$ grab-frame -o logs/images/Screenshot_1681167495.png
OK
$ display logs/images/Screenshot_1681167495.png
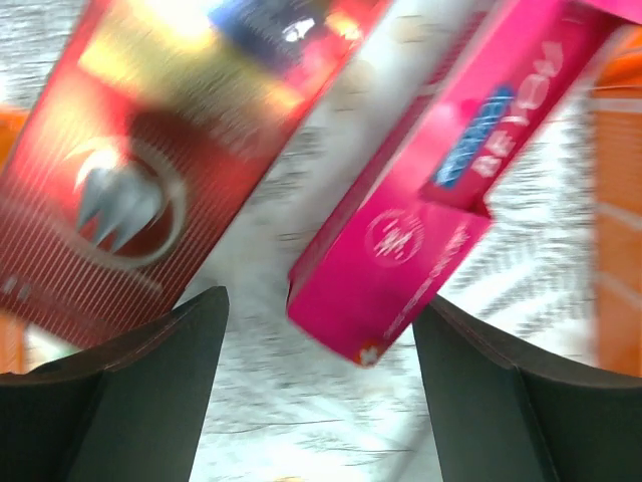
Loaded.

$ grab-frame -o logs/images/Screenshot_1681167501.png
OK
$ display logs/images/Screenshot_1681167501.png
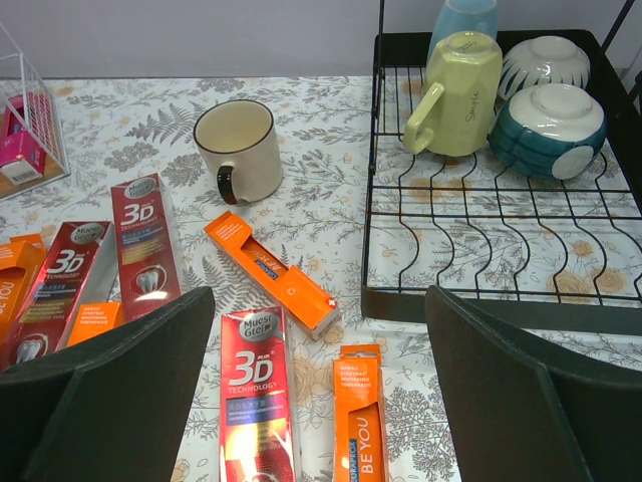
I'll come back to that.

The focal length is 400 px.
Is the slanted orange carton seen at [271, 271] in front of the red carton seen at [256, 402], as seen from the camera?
no
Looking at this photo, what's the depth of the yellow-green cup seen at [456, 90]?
Maybe 39.6 centimetres.
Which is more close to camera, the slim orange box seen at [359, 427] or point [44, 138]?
Going with the slim orange box seen at [359, 427].
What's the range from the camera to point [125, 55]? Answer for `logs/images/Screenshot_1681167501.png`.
The depth is 65.2 centimetres.
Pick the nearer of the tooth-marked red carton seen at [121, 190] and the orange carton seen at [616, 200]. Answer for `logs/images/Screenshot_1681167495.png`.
The tooth-marked red carton is in front.
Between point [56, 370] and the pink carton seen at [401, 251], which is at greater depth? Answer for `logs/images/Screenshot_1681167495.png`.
Looks like the pink carton seen at [401, 251].
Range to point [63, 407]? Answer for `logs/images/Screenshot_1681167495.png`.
About 5.7 centimetres from the camera.
